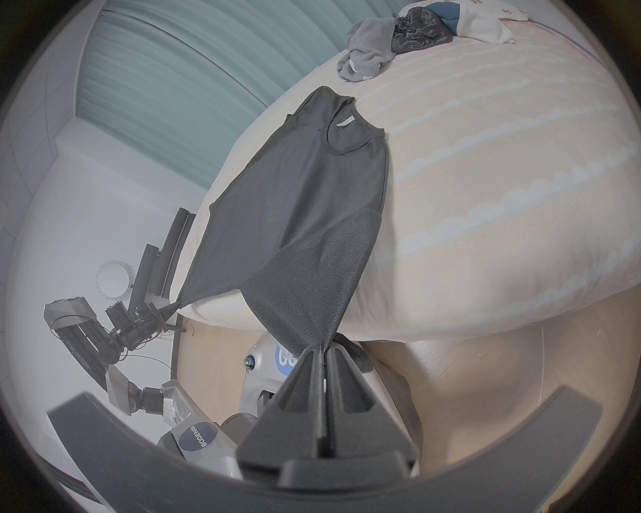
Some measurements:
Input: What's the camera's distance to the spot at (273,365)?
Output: Estimated at 0.376 m.
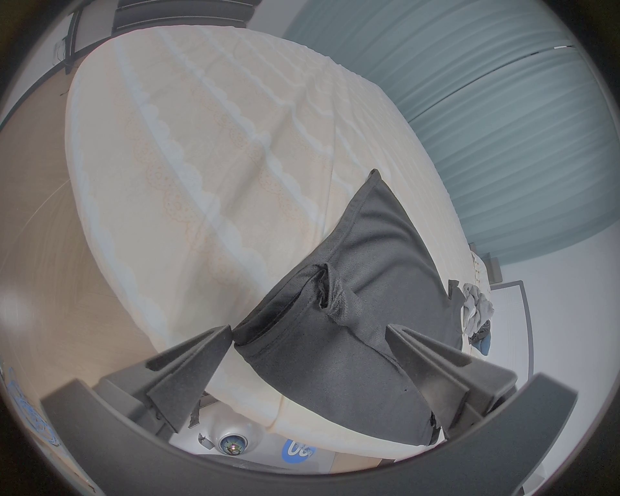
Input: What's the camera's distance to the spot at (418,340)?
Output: Estimated at 0.067 m.
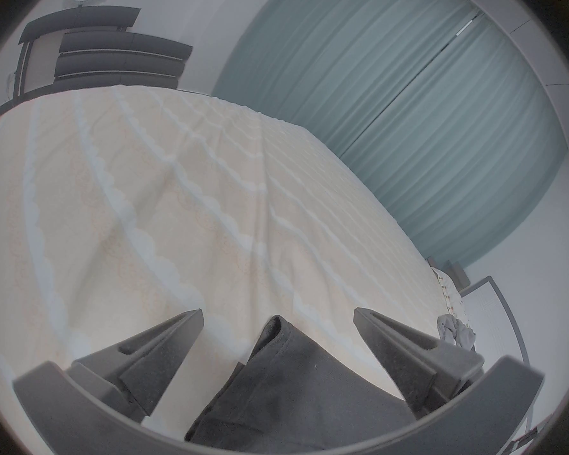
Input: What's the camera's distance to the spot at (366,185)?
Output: Estimated at 1.329 m.
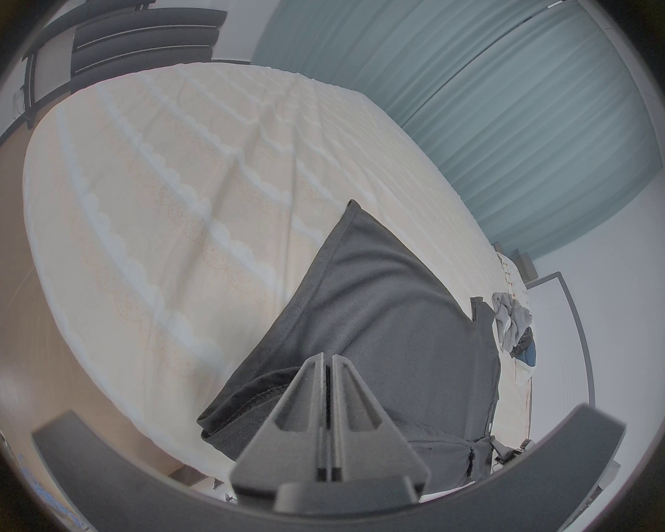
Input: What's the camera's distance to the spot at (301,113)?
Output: Estimated at 0.316 m.
